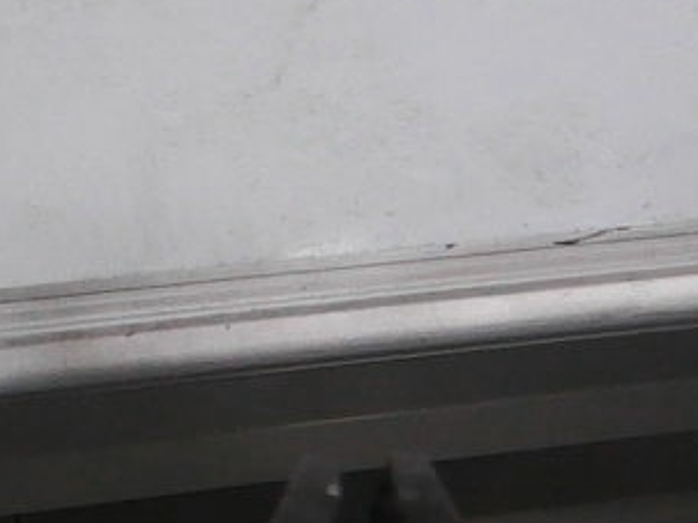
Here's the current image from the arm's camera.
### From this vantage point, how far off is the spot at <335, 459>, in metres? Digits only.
0.217

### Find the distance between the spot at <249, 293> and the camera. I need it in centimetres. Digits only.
20.5

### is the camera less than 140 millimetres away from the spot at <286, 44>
no

